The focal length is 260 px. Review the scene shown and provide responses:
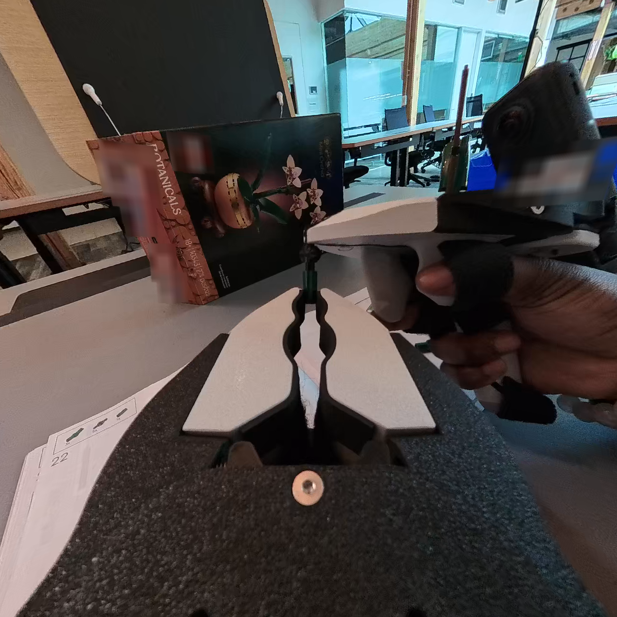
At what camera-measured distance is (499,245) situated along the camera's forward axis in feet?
0.367

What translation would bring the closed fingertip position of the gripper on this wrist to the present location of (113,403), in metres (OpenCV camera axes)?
(-0.166, 0.089, 0.075)

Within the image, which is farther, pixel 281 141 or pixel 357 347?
pixel 281 141

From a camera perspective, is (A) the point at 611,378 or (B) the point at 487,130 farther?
(B) the point at 487,130

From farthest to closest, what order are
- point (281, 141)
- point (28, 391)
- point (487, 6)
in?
point (487, 6) > point (281, 141) > point (28, 391)

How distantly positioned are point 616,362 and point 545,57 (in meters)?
7.262

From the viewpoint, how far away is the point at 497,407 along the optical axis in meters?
0.149

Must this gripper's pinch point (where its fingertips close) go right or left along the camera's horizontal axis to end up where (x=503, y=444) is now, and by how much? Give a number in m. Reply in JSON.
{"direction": "right", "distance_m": 0.045}

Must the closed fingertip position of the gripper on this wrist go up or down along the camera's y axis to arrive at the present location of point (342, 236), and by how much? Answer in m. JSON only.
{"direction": "up", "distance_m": 0.023}

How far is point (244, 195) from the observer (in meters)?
0.318

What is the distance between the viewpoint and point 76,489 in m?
0.163

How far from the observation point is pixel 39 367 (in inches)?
10.77

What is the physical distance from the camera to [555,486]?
135 millimetres

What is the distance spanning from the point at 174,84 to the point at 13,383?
395 millimetres

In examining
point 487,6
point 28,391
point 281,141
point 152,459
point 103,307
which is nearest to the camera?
point 152,459

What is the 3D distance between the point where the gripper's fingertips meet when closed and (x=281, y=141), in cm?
26.5

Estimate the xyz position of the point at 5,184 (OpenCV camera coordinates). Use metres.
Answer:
(-2.064, -0.845, 1.766)

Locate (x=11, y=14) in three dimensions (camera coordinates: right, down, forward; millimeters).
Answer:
(-297, -293, 258)

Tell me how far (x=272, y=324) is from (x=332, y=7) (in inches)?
253.18

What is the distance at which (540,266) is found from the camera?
0.115m

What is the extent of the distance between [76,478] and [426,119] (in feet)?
18.543

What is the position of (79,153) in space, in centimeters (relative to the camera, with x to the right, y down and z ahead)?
(-26.8, -18.1, 30.2)

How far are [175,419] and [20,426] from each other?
0.841 feet

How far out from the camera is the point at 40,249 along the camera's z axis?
1.496 metres

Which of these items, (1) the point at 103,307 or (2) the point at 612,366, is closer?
(2) the point at 612,366

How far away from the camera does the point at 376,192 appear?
79.8 cm

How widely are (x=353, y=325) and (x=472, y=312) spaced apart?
3.09 inches
